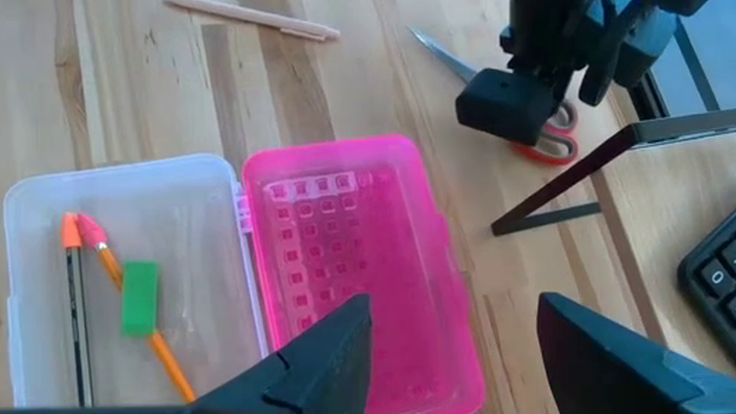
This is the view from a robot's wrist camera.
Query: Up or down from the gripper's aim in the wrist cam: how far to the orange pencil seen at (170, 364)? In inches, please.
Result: 5.0 inches down relative to the gripper axis.
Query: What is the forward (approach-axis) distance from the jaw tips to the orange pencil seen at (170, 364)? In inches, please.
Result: Approx. 6.0 inches.
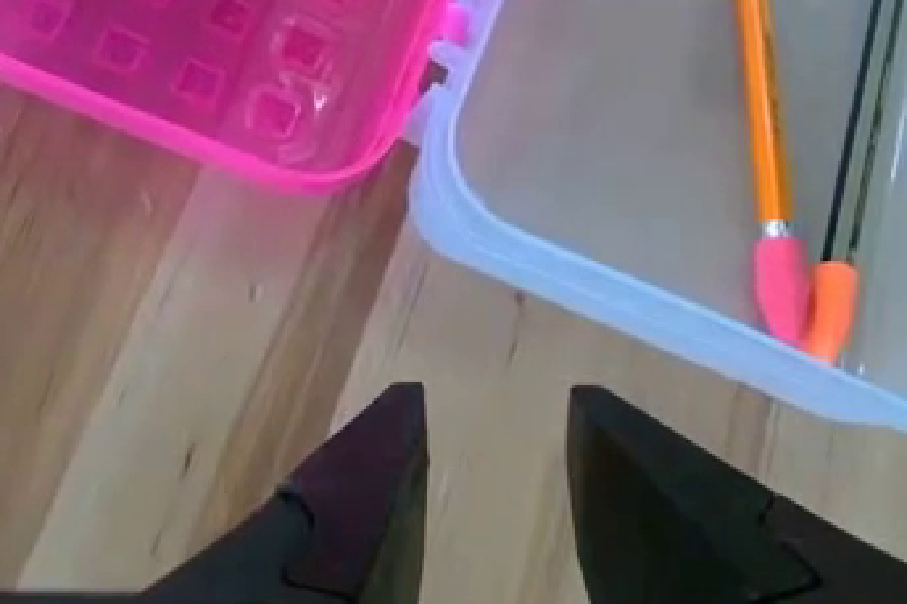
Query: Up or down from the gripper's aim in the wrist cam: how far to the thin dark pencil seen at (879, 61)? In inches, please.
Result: 1.3 inches up relative to the gripper axis.
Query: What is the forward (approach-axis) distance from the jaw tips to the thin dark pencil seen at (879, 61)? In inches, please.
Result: Approx. 5.6 inches.
